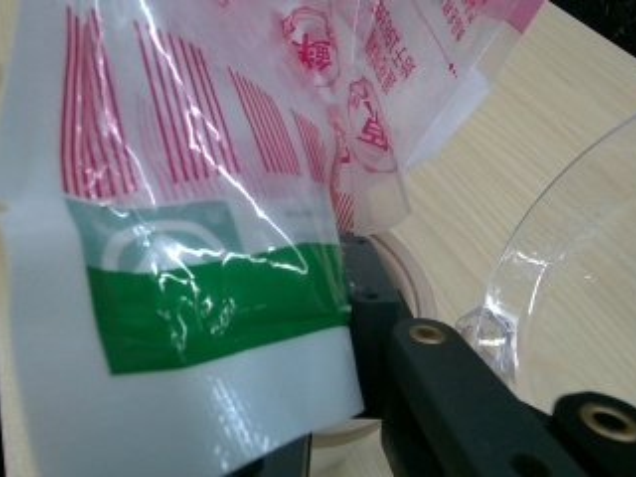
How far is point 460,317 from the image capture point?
0.24 m

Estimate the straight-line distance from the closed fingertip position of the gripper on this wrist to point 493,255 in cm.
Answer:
19.7

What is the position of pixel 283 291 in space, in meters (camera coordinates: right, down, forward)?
(-0.006, 0.009, 0.074)

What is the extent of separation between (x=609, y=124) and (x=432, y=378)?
1.358 ft

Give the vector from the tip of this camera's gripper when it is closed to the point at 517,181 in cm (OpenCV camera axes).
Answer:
(14.3, -4.8, 21.0)

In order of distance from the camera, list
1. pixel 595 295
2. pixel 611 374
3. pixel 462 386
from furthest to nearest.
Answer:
pixel 595 295 > pixel 611 374 > pixel 462 386

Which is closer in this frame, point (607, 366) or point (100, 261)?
point (100, 261)

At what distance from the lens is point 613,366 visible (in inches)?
9.59

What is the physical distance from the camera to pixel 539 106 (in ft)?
1.26

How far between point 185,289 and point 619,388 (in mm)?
256

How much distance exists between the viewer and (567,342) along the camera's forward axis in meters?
0.25

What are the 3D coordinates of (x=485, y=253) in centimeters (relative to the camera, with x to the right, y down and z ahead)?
(10.4, 0.9, 27.7)

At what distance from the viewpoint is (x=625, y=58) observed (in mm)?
460

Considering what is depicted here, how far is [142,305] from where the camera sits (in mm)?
65

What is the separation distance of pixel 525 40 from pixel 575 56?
0.166 ft

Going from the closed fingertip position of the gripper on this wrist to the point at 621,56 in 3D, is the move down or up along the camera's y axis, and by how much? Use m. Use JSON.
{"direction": "up", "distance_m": 0.194}

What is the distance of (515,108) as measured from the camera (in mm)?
379

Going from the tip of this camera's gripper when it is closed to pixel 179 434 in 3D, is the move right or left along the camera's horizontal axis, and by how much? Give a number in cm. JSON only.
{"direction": "left", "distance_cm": 2.2}

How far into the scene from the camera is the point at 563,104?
393mm

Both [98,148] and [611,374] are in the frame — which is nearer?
[98,148]

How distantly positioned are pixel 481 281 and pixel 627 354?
0.09 m

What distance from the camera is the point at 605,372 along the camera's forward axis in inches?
9.47

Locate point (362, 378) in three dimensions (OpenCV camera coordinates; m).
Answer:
(0.008, 0.026, 0.081)

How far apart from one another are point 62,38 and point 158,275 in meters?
0.04

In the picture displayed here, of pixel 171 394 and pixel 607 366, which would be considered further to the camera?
pixel 607 366

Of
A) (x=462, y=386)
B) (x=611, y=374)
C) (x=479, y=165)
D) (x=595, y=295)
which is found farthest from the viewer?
(x=479, y=165)

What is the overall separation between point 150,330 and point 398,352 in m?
0.04
